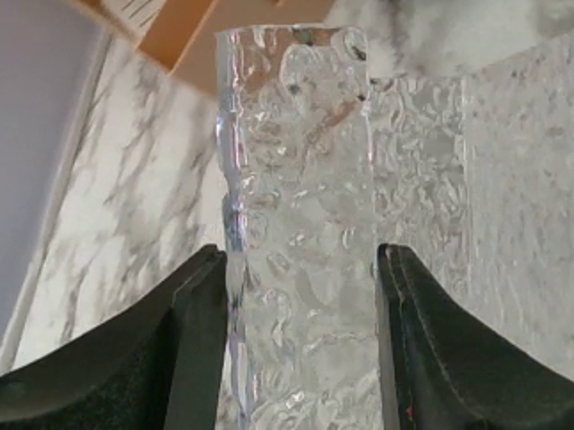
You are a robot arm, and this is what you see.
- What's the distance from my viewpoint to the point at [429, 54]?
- roughly 44.2 centimeters
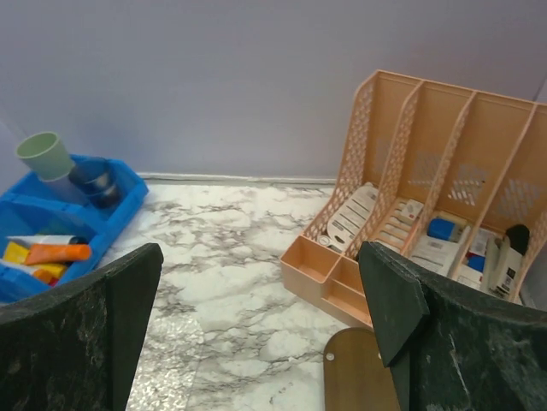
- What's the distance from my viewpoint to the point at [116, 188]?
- roughly 73.8 centimeters
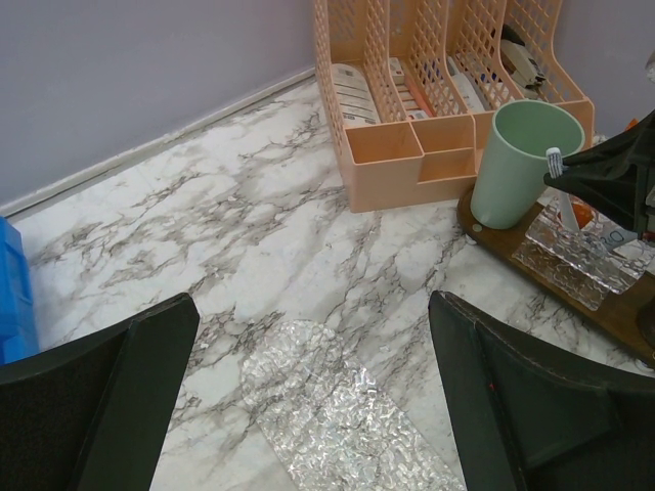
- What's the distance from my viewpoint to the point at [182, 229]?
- roughly 51.1 centimeters
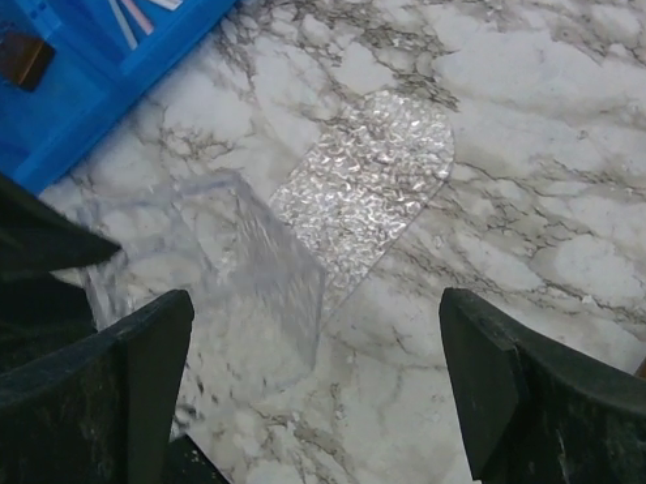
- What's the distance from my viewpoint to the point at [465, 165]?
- roughly 43.1 centimeters
